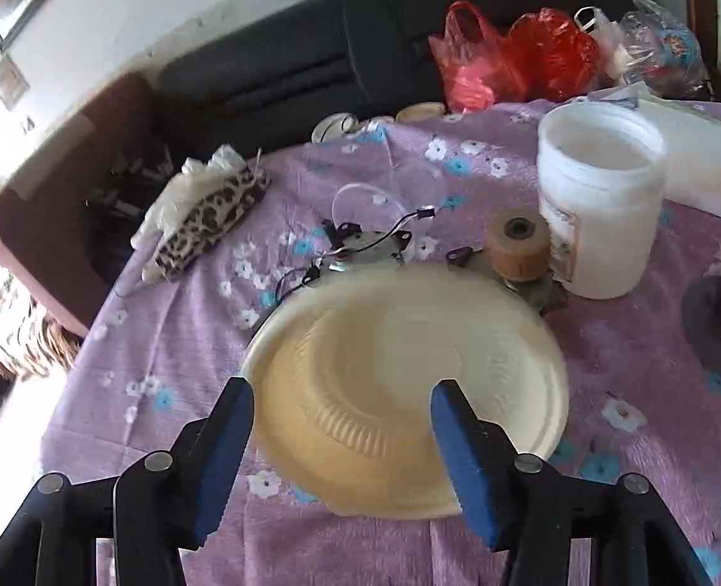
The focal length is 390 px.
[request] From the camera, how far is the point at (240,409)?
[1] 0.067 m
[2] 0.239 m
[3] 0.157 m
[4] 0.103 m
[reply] 4
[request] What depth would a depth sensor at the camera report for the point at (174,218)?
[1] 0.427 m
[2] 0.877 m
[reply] 1
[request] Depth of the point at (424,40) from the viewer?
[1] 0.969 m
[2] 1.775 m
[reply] 1
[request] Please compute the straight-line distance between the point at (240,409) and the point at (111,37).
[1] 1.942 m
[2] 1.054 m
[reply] 1
